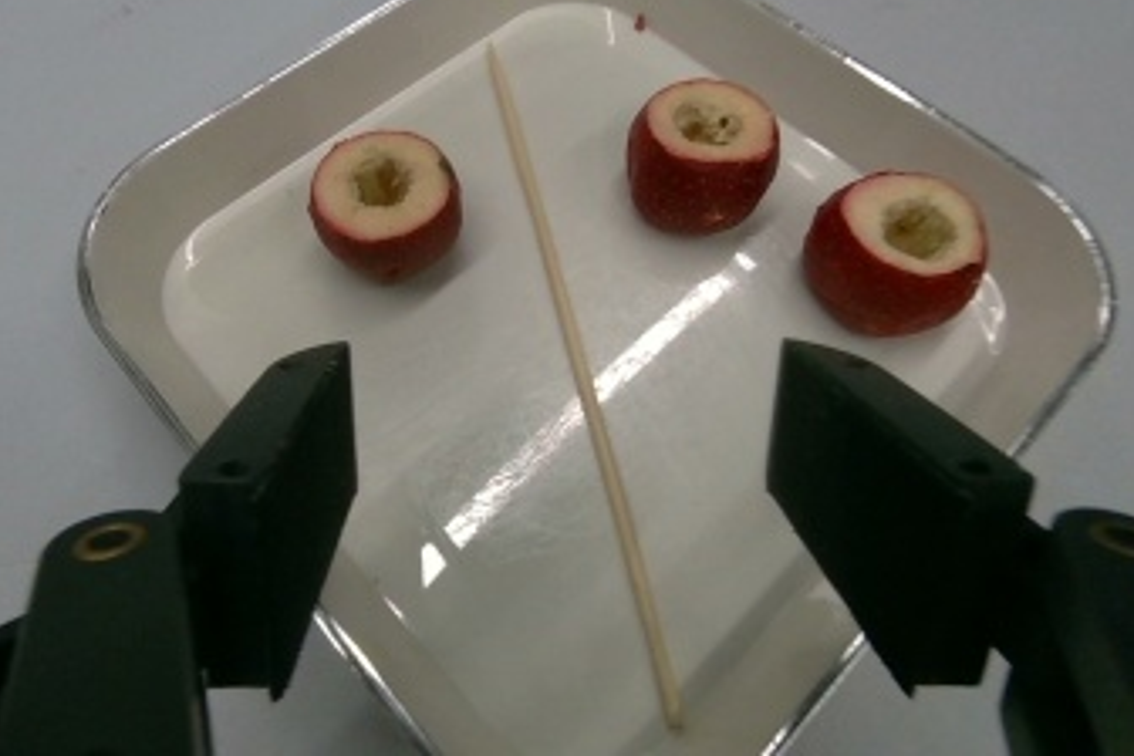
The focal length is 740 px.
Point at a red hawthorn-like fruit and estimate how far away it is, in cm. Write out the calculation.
Position in the image: (703, 146)
Endpoints: (703, 79), (703, 231)
Apparent size = 231 - 79 = 152 px
Real size ~ 3.1 cm
Distance from the camera = focal length * real size / apparent size = 740 * 3.1 / 152 = 15.1 cm
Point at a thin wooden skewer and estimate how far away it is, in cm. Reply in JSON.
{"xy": [619, 494], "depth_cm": 13.0}
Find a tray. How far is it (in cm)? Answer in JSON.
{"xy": [477, 612], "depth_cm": 12.2}
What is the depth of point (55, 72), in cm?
18.3
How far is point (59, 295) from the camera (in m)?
0.154
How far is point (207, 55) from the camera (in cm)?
18.5
